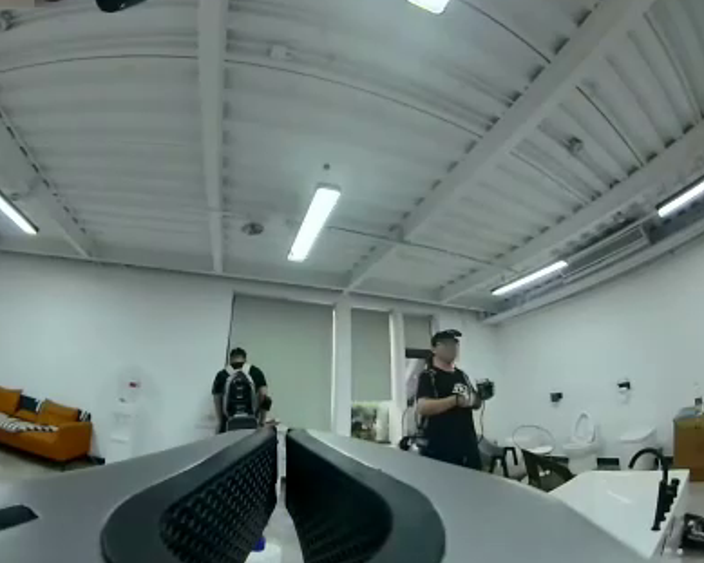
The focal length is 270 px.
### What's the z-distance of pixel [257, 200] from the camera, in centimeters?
243.1

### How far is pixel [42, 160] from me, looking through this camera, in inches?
53.5

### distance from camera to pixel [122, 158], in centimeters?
166.7

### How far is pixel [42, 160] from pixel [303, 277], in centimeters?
337.6

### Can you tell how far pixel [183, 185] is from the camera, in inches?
83.2

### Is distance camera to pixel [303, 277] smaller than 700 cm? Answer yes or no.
Yes.

